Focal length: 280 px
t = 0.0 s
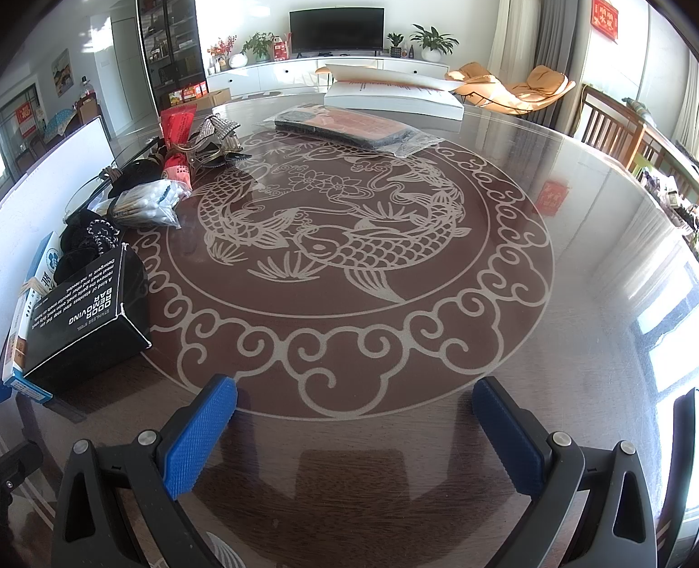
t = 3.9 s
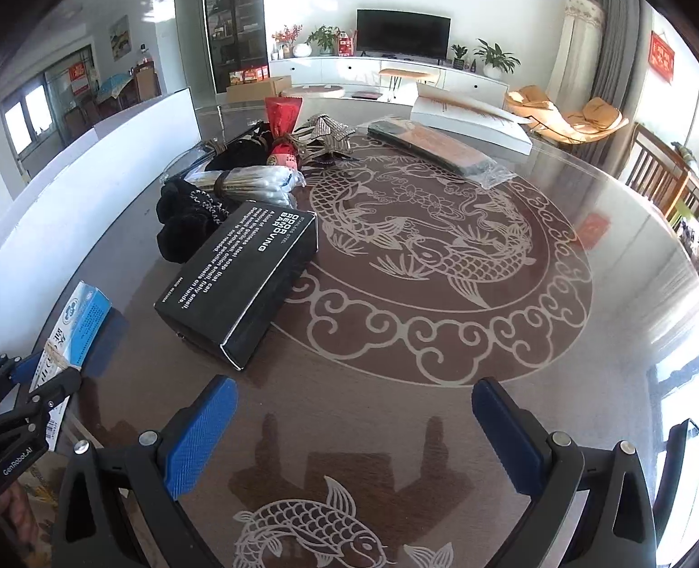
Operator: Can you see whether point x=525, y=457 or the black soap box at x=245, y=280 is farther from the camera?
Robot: black soap box at x=245, y=280
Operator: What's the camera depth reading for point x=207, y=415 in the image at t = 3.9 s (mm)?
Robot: 82
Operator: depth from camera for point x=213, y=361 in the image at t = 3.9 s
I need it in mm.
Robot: 150
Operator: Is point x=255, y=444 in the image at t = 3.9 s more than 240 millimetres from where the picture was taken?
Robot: No
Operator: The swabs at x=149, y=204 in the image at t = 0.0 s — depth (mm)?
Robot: 162
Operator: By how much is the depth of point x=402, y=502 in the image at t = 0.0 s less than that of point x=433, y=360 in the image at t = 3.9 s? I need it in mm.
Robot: 70
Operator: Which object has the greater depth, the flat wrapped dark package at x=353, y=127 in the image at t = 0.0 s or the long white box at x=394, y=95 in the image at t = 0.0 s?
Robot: long white box
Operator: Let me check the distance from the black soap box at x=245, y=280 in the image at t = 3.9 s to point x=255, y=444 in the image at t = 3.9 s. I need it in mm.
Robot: 88
